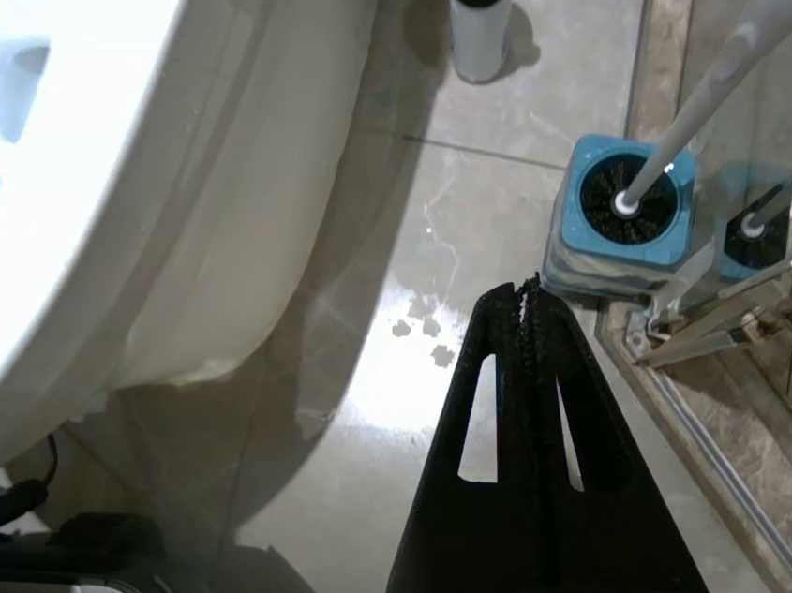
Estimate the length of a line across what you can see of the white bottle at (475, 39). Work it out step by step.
Real size ≈ 5.2 cm
Edges: (452, 39), (505, 39)
Size in pixels = 505 - 452 = 53 px
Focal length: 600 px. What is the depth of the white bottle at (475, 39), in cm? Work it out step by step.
Depth = focal length * real size / size in pixels = 600 * 5.2 / 53 = 58.9 cm
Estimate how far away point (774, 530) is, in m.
0.551
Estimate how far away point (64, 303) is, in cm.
24.2
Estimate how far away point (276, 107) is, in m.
0.484
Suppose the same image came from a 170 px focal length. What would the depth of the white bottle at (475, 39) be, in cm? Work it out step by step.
Depth = focal length * real size / size in pixels = 170 * 5.2 / 53 = 16.7 cm
